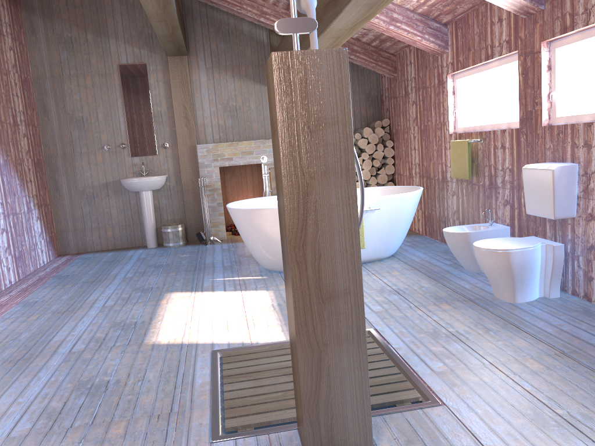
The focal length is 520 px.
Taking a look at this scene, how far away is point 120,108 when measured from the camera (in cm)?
678

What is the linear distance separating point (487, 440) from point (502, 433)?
0.08 m

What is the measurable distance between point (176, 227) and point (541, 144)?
4.52 meters

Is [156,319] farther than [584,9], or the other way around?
[156,319]

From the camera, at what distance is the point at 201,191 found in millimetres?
6878

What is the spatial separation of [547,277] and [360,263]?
2.25m

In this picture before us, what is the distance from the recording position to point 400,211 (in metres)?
4.84

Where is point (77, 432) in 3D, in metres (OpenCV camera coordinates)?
(-0.97, 0.93, 2.27)

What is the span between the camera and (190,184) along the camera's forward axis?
696 cm

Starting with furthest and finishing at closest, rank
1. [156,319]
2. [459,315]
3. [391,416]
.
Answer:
1. [156,319]
2. [459,315]
3. [391,416]

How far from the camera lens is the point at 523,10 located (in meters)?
3.64

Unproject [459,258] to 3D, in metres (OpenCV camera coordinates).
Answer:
(1.36, 0.30, 4.32)

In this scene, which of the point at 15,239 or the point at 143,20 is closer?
the point at 15,239

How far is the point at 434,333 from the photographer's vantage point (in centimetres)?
307

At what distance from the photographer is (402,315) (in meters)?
3.42

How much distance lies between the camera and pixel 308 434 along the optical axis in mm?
1884

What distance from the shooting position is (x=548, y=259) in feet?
11.4

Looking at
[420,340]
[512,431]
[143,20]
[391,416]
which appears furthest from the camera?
[143,20]

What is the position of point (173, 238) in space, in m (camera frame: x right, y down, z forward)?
(-1.61, 0.20, 6.71)

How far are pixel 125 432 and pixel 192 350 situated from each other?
2.94ft

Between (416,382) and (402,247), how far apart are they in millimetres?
3180

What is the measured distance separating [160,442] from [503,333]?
77.5 inches

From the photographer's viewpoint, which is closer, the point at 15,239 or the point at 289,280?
the point at 289,280
